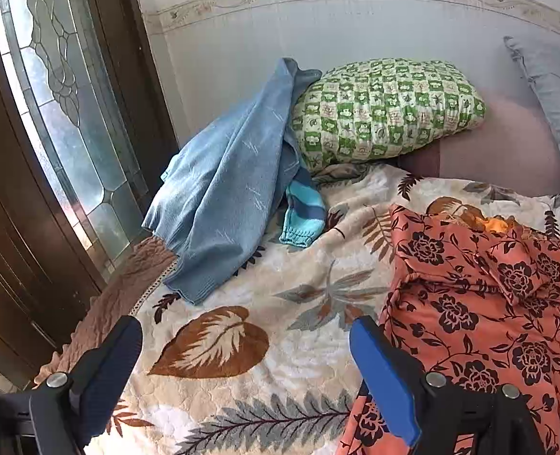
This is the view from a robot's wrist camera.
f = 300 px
**Question:** i need the depth for pixel 304,194
**Answer:** The image puts pixel 304,194 at a depth of 59.7 cm.

**Question:** i need the depth for pixel 496,222
**Answer:** The image puts pixel 496,222 at a depth of 50.1 cm.

**Question:** i need the depth for pixel 121,306
**Answer:** The image puts pixel 121,306 at a depth of 43.4 cm.

**Question:** i need the depth for pixel 148,61
**Answer:** The image puts pixel 148,61 at a depth of 90.5 cm.

**Question:** i need the depth for pixel 46,91
**Answer:** The image puts pixel 46,91 at a depth of 56.2 cm.

**Question:** i need the depth for pixel 76,42
**Answer:** The image puts pixel 76,42 at a depth of 61.1 cm.

**Question:** Along the viewing direction, how far away is pixel 94,406?
**Answer:** Along the camera's viewing axis, pixel 94,406 is 5.9 cm out.

